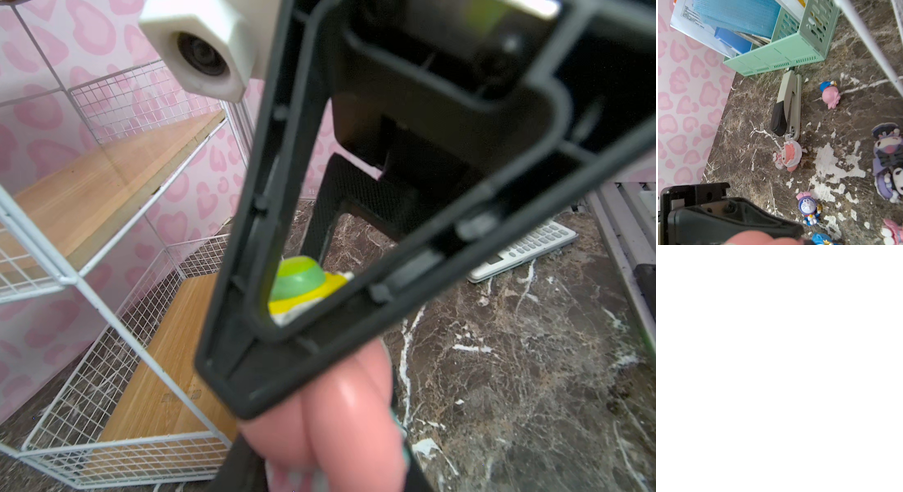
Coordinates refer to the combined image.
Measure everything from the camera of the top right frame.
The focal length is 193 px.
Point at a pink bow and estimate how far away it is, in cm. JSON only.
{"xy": [803, 196], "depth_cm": 33.7}
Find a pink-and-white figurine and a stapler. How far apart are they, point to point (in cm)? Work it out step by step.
Pink-and-white figurine: at (790, 155), depth ≈ 36.5 cm
Stapler: at (788, 106), depth ≈ 40.7 cm
Difference across the image ≈ 9.3 cm
Depth difference = 40.7 - 36.5 = 4.2 cm
Straight-line distance = sqrt(difference across the image^2 + depth difference^2) = sqrt(9.3^2 + 4.2^2) = 10.2 cm
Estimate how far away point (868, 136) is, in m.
0.298
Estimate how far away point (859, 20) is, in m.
0.096
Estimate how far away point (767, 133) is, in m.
0.491
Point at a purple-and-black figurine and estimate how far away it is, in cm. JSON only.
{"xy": [888, 148], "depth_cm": 24.5}
